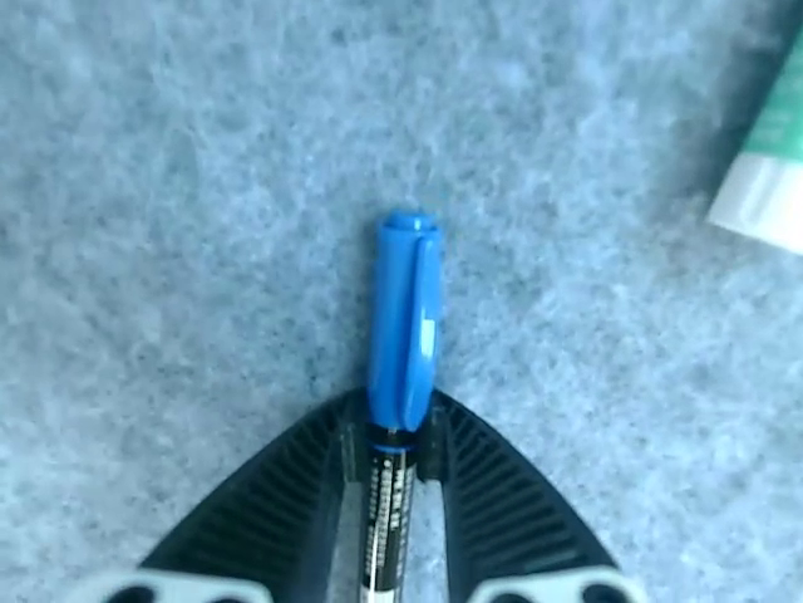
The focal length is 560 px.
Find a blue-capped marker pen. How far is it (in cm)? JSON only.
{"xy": [408, 263], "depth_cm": 11.2}
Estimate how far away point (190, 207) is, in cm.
12.0
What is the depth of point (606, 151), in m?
0.116
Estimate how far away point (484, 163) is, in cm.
11.7
